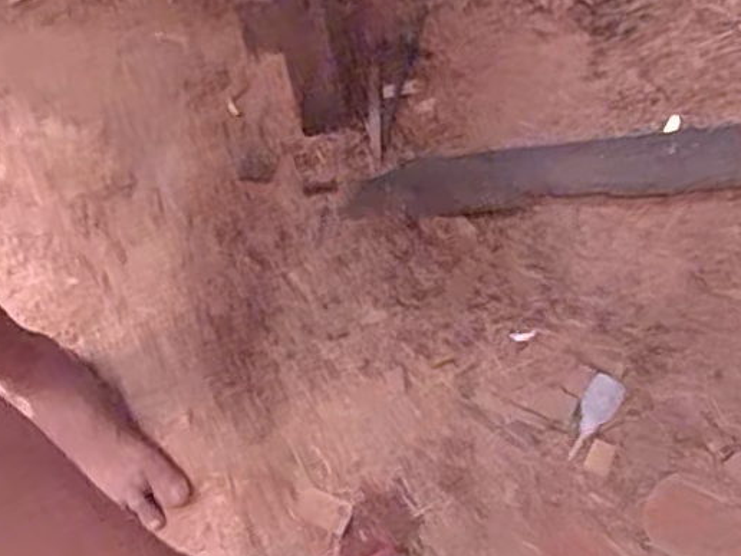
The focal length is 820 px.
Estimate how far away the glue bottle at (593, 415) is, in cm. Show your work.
Edges: (614, 377), (567, 457)
Real size ~ 9.6 cm
Apparent size = sqrt((614 - 567)**2 + (457 - 377)**2) = 93 px
Depth = focal length * real size / apparent size = 820 * 9.6 / 93 = 84.6 cm
